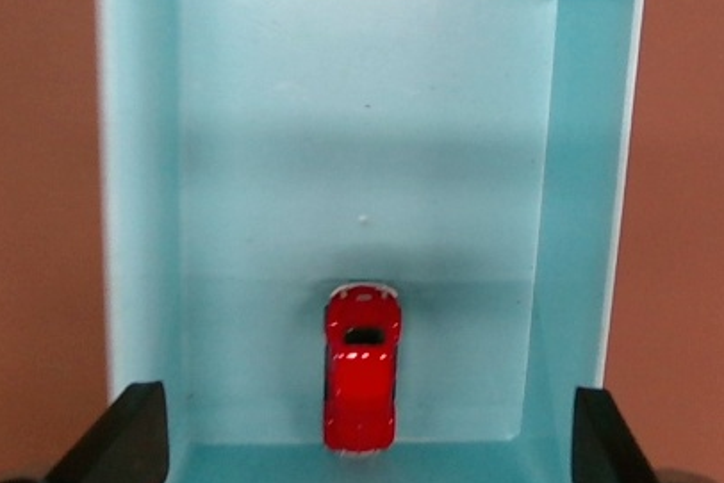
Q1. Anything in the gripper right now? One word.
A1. Nothing

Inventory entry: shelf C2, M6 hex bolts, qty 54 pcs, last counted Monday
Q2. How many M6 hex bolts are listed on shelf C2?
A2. The entry lists 54 pcs of M6 hex bolts.

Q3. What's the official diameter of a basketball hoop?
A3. A standard basketball hoop is 18 inches (about 46 cm) in inside diameter.

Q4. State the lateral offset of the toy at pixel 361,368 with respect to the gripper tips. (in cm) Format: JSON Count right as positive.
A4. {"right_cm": -2.1}

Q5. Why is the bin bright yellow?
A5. The bin isn't yellow, it's light blue.

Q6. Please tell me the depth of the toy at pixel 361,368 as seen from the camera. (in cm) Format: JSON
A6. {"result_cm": 38.7}

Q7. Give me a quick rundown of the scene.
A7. A small red toy car sits in a light blue rectangular bin, near the bottom of the view. The bin is on a reddish-brown surface. Two dark gripper fingers show at the lower left and lower right.

